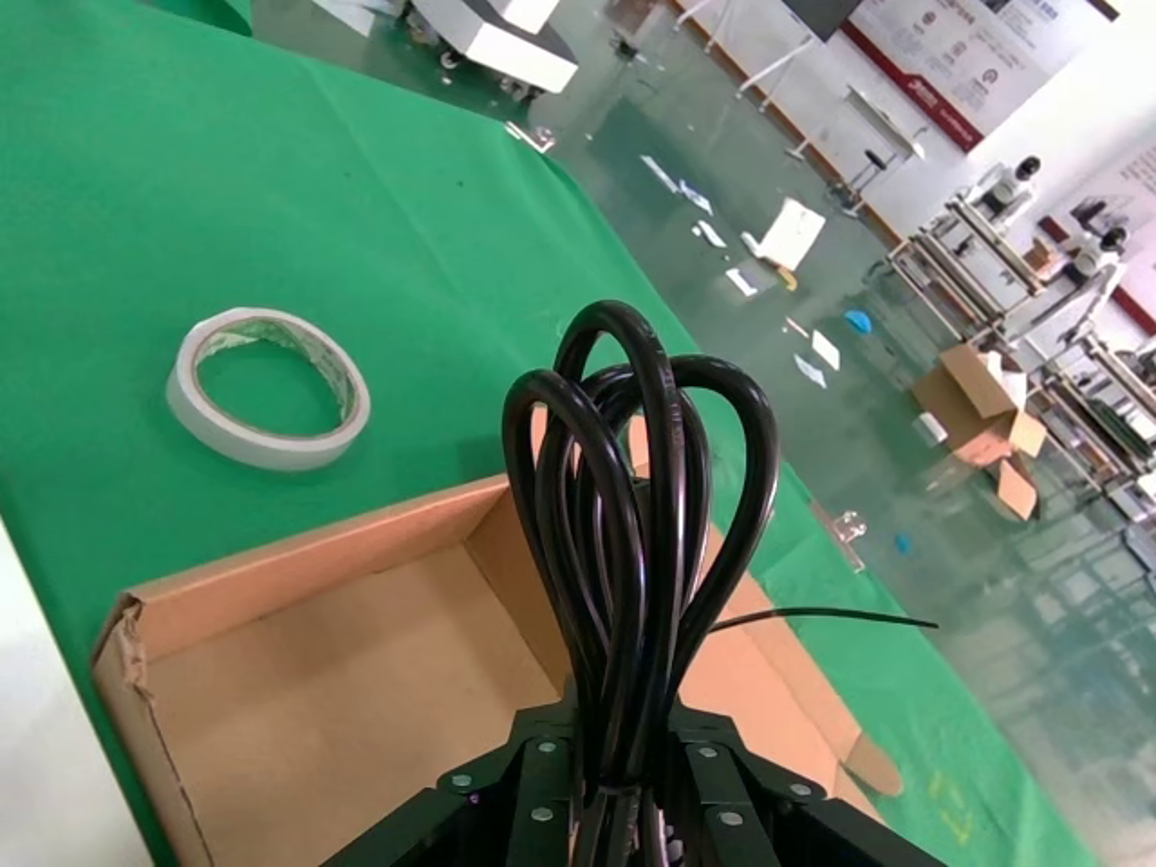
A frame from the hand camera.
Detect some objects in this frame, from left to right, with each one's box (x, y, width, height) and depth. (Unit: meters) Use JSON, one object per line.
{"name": "open cardboard box", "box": [94, 477, 809, 390], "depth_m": 0.260}
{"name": "white tape roll", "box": [166, 307, 204, 164], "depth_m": 0.306}
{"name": "white paper", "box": [755, 197, 70, 74], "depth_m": 3.796}
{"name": "white paper", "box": [811, 329, 31, 41], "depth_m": 3.824}
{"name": "wall poster", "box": [844, 0, 274, 152], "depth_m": 6.545}
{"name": "brown cardboard box", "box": [912, 345, 134, 121], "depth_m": 3.737}
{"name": "brown cardboard box", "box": [1024, 238, 38, 40], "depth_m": 5.656}

